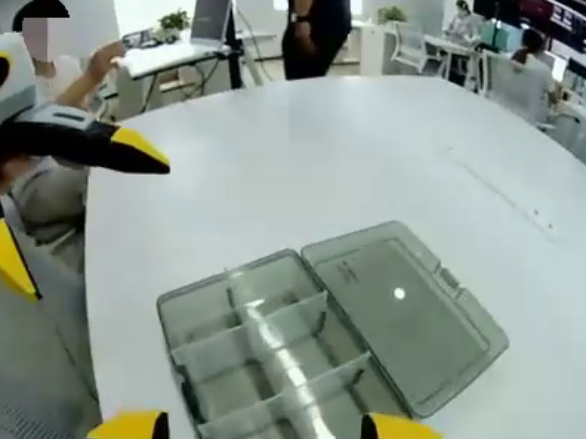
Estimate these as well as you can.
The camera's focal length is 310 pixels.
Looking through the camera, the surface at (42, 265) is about 24 centimeters away.
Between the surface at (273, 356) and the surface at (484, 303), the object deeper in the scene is the surface at (484, 303).
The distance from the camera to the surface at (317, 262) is 26 centimeters.
